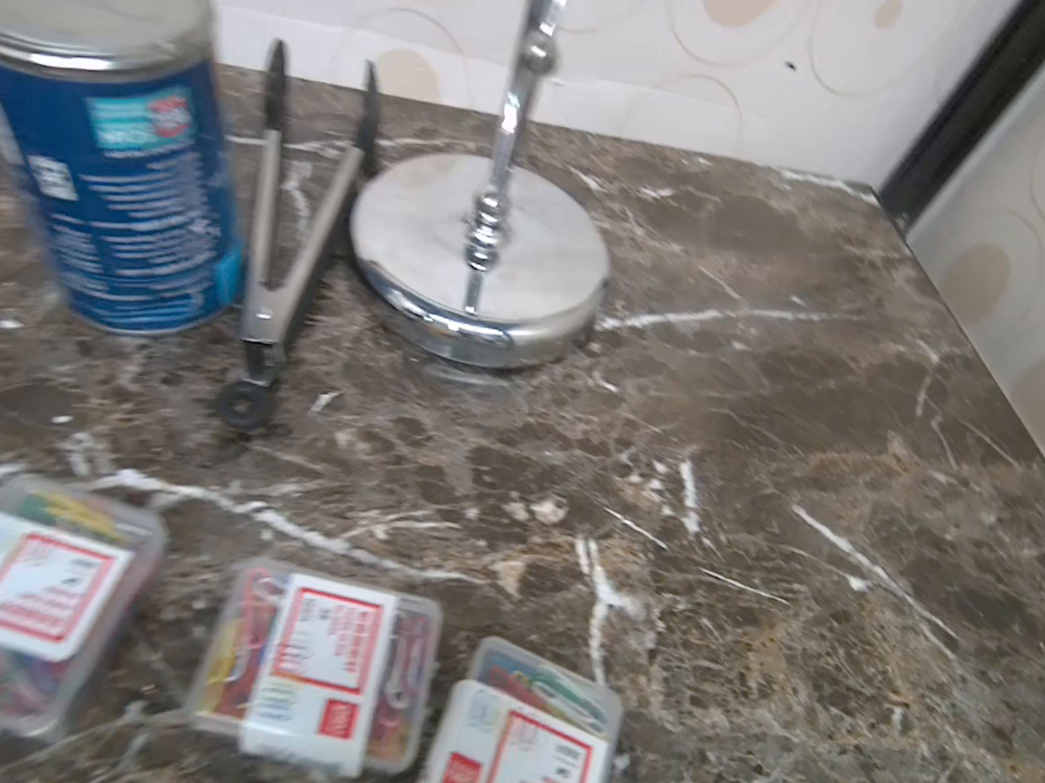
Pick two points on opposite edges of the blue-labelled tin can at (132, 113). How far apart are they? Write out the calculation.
True size ≈ 7.6 cm
Opposite edges: (10, 163), (214, 80)
Apparent size = √((214 − 10)² + (163 − 80)²) = 220 px
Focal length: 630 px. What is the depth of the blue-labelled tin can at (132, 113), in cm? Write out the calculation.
Depth = focal length × true size ÷ apparent size = 630 × 7.6 ÷ 220 = 21.8 cm
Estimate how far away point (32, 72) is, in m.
0.199
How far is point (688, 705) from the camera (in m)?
0.240
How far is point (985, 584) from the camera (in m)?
0.303
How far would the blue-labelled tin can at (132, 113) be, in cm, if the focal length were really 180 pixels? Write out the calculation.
Depth = focal length × true size ÷ apparent size = 180 × 7.6 ÷ 220 = 6.2 cm
